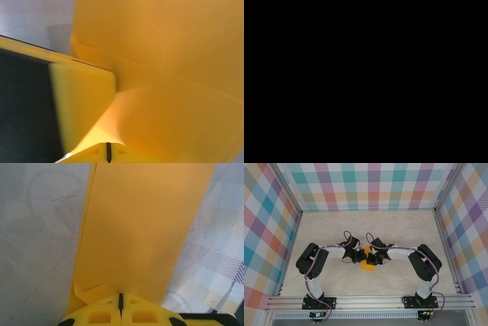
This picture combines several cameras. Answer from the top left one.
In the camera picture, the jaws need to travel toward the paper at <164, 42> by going up.
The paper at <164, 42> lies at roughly 6.9 cm from the camera.
